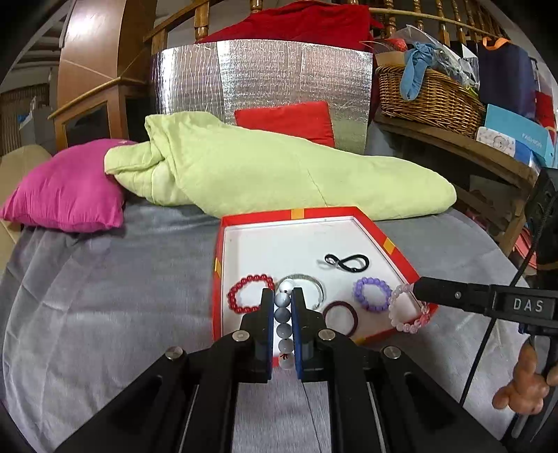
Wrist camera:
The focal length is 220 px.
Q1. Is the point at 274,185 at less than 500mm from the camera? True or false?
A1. True.

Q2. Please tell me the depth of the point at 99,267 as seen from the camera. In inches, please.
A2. 12in.

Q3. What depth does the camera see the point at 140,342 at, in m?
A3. 0.20m.

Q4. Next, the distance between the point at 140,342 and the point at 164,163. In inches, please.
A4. 13in.

